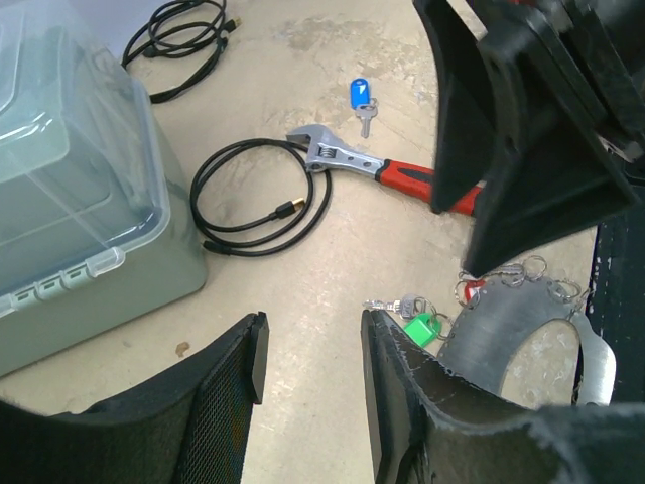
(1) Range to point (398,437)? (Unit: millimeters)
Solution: 88
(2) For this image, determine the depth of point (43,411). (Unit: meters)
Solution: 0.392
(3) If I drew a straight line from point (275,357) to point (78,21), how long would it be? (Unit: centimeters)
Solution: 32.7
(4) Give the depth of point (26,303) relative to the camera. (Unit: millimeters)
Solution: 317
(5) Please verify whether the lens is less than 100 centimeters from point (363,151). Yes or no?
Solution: yes
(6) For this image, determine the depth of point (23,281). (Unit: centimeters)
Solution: 32.5
